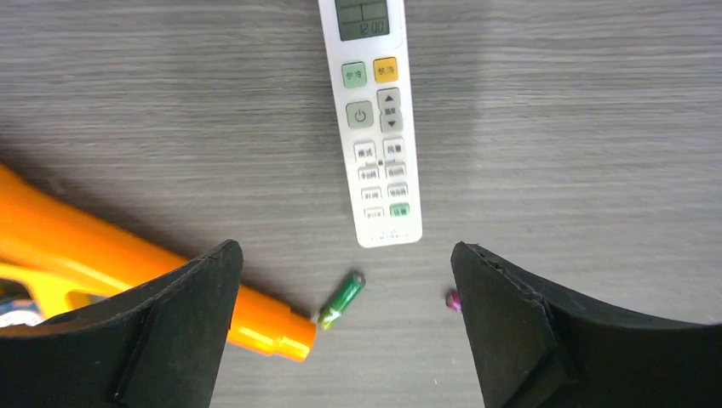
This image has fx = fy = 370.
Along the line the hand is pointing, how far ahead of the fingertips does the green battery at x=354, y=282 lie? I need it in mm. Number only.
25

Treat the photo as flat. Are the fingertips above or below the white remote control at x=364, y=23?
below

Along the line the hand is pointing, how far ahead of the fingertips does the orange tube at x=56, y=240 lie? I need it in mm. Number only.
22

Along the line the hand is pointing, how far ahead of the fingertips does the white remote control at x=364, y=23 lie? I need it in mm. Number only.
76

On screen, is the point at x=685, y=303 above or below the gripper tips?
below

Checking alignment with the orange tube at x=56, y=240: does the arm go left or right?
left

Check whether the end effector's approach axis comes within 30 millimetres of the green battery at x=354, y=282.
no

